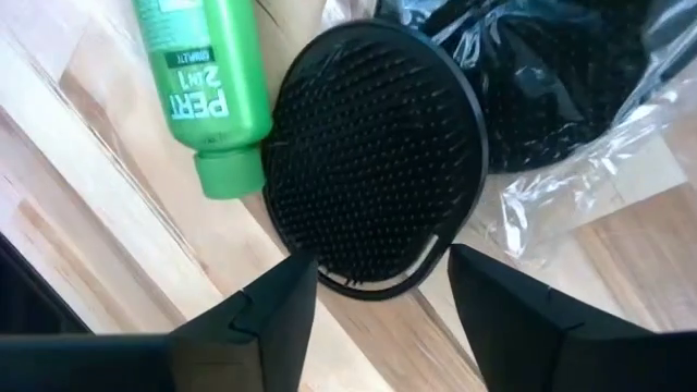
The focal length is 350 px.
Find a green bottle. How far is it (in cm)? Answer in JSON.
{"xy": [212, 93], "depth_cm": 10.5}
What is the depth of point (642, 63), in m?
0.080
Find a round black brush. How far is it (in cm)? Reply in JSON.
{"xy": [375, 163], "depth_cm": 10.5}
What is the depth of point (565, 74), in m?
0.085
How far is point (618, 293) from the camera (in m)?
0.107
